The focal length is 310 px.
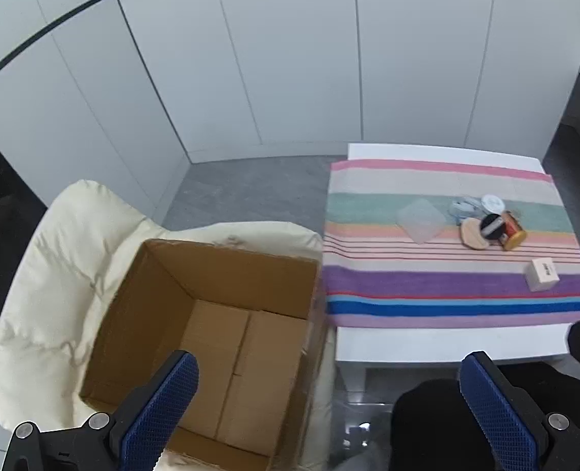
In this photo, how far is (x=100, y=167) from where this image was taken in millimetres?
983

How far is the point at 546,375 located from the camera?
392mm

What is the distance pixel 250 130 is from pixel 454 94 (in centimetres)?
88.8

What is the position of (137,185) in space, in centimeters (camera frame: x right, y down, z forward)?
(-64.3, -21.9, 119.9)

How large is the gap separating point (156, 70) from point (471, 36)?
1.240 metres

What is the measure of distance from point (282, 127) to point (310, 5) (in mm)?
574

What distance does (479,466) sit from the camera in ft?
0.811

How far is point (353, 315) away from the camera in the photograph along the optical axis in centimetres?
50.7

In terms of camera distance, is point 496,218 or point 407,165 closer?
point 496,218

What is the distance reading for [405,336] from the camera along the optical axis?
0.471 meters

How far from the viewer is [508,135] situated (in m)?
1.081

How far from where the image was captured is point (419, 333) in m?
0.470

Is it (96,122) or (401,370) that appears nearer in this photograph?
(401,370)

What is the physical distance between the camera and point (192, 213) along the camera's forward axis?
4.516ft

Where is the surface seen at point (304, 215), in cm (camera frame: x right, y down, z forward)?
(5.6, -7.8, 124.1)

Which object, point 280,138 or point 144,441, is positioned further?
point 280,138

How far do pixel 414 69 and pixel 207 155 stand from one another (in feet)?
3.452
